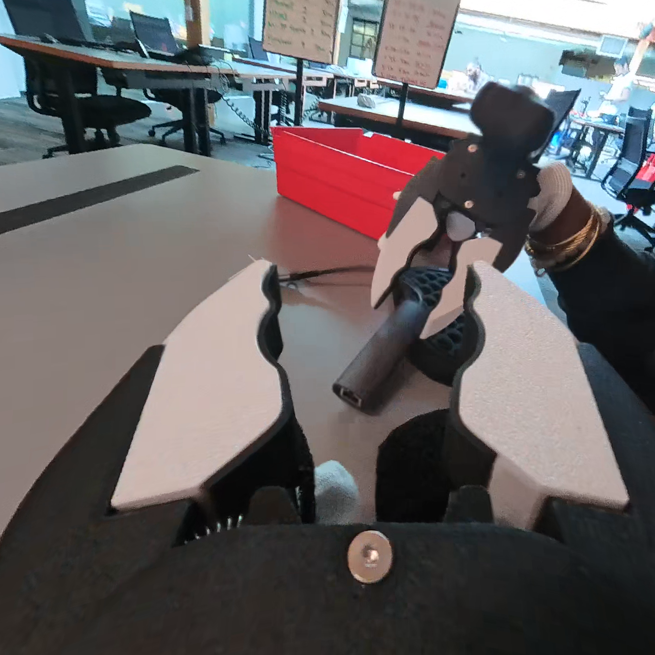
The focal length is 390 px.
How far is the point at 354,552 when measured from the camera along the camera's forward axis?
0.176 ft

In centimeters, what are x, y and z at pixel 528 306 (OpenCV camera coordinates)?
(5.3, -0.6, 9.5)

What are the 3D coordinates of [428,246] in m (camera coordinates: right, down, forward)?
(0.082, -0.066, 0.291)

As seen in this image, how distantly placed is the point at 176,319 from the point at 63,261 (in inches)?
5.79

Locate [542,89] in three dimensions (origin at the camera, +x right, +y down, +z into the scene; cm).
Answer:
(268.1, -298.6, 419.6)

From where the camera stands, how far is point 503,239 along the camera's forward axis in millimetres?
261

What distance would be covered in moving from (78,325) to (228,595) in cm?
31.7

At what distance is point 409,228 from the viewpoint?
0.924ft

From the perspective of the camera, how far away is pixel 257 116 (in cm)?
402.1

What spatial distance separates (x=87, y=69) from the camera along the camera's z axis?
2521mm

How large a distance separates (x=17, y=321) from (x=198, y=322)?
28.4 cm

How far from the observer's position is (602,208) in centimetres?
29.3

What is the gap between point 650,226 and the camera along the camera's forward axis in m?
2.834

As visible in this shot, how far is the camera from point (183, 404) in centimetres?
8.1

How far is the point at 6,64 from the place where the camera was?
4148mm
